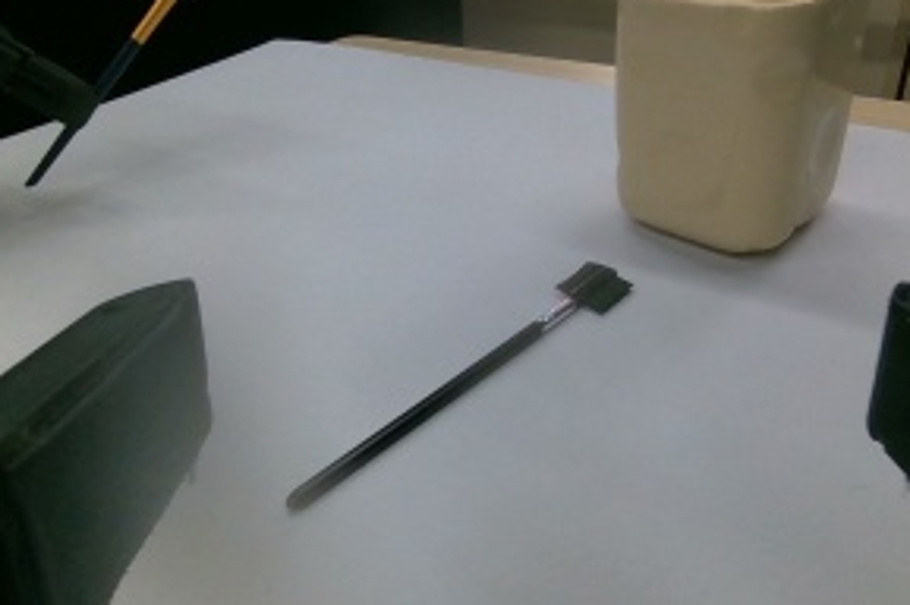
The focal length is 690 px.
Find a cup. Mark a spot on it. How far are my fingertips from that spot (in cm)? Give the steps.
Where the fingertips would meet: at (528, 296), depth ≈ 11.2 cm
Cup: at (741, 23), depth ≈ 24.6 cm
Forward = object depth - fingertip depth = 24.6 - 11.2 = 13.4 cm
Right of the fingertips ≈ 8.8 cm
Down from the fingertips ≈ -9.1 cm
Total distance = sqrt(forward^2 + right^2 + down^2) = sqrt(13.4^2 + 8.8^2 + (-9.1)^2) = 18.4 cm
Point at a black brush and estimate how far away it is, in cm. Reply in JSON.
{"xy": [593, 288], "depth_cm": 29.1}
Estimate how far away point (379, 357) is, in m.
0.271
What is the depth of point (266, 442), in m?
0.240
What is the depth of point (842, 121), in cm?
29.4
